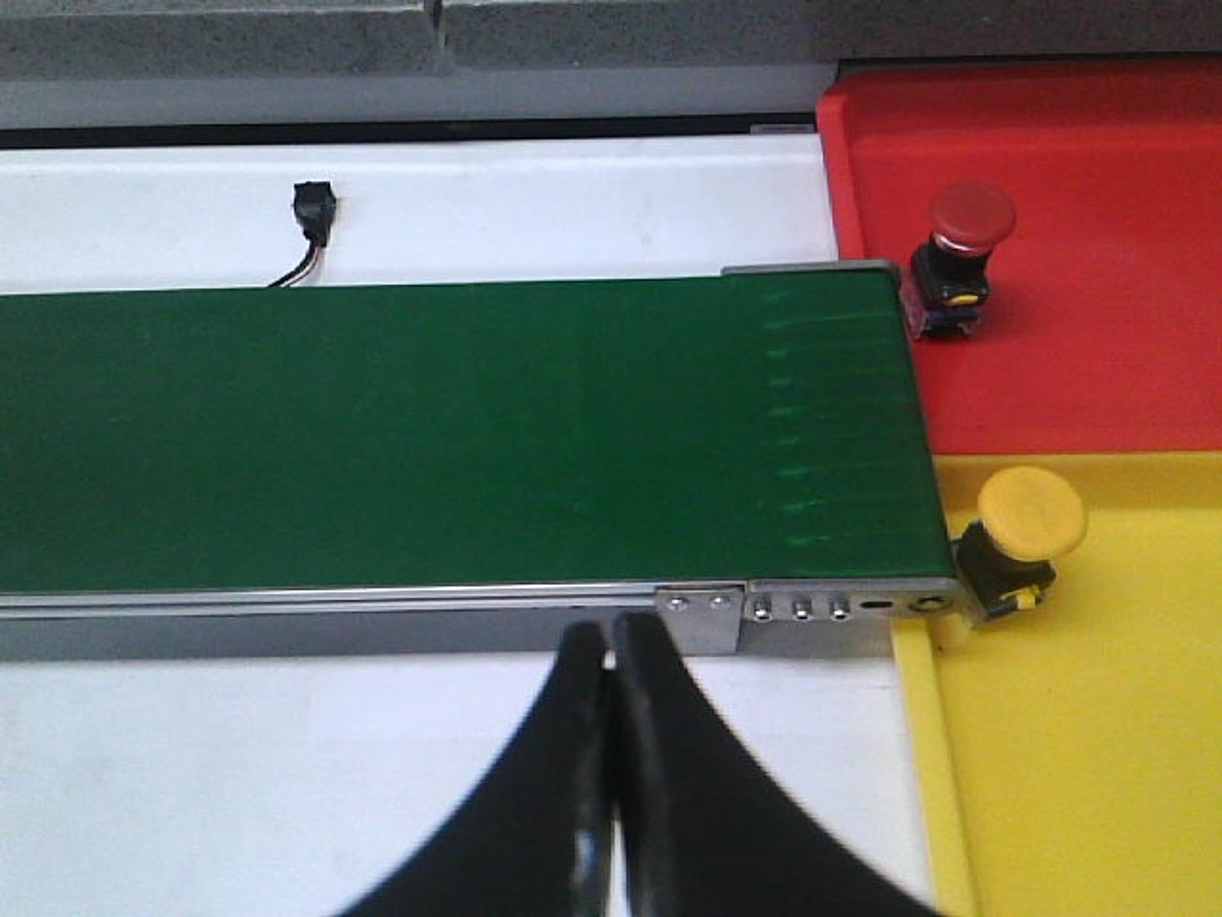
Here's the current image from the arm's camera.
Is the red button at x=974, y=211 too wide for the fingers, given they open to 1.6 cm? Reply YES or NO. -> YES.
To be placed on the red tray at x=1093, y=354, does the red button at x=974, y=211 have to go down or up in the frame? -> Down.
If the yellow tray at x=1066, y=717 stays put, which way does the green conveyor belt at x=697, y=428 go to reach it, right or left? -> Right.
